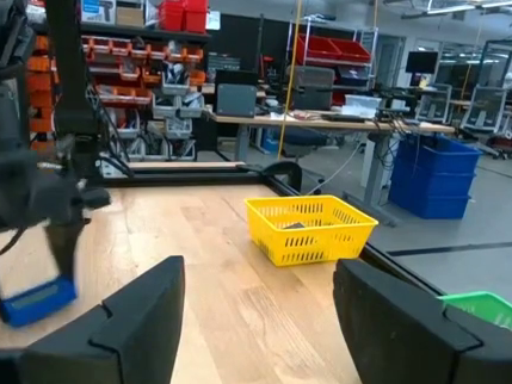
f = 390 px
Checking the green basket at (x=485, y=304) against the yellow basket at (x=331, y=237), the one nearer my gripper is the green basket.
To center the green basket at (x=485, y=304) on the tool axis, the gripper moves 22.8 cm to the right and 14.9 cm down.
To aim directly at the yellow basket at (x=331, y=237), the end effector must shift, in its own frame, down.
